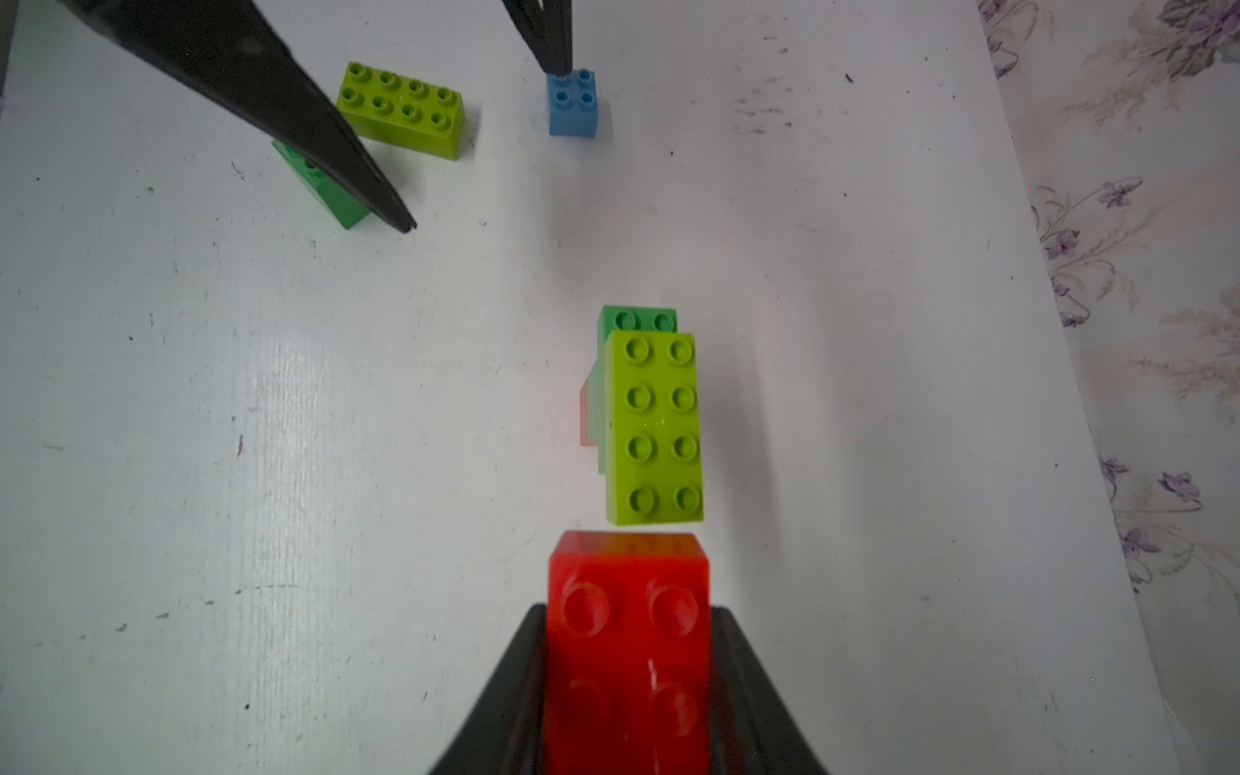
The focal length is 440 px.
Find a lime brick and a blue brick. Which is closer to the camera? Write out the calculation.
Lime brick: pixel (651, 437), depth: about 15.4 cm
Blue brick: pixel (570, 92), depth: about 28.2 cm
Depths: 15.4 < 28.2
Answer: lime brick
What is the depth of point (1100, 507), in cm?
34.0
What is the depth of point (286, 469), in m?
0.23
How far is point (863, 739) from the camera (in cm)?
26.6
